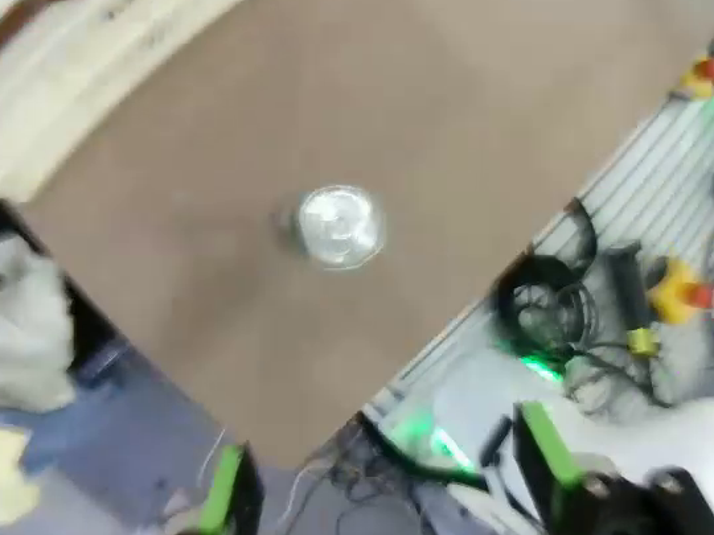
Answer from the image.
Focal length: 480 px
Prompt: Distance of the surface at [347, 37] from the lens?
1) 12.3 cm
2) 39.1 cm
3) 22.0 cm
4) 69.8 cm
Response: 2

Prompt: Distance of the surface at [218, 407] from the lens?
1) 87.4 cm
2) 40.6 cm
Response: 2

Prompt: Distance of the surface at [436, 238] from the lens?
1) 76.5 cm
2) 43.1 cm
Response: 2

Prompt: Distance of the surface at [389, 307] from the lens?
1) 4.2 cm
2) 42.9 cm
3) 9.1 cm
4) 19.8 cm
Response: 2

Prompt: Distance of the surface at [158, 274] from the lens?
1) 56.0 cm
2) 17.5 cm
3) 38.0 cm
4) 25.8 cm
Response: 3

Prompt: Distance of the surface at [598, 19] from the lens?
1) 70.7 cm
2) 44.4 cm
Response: 2

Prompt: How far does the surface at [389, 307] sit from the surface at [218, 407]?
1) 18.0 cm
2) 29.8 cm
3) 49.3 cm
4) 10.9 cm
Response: 1

